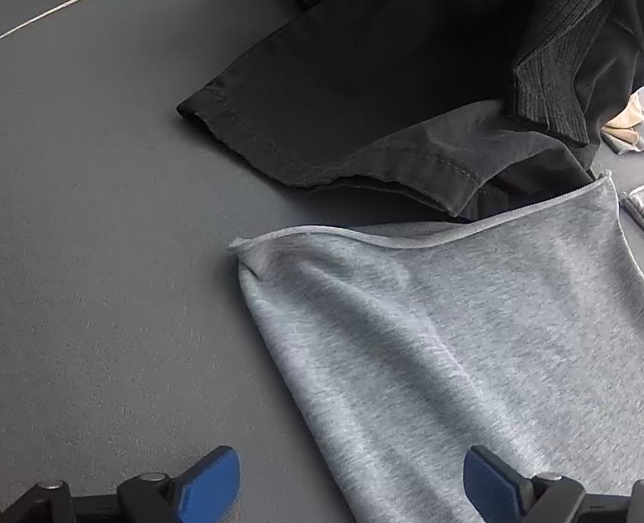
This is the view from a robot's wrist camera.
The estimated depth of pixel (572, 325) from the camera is 22.2 centimeters.
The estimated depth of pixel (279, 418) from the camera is 17.0 centimeters.
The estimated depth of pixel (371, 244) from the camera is 21.5 centimeters.
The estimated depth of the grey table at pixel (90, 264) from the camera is 19.6 centimeters.
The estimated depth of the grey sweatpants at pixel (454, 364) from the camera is 18.7 centimeters.
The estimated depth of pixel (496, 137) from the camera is 22.1 centimeters.
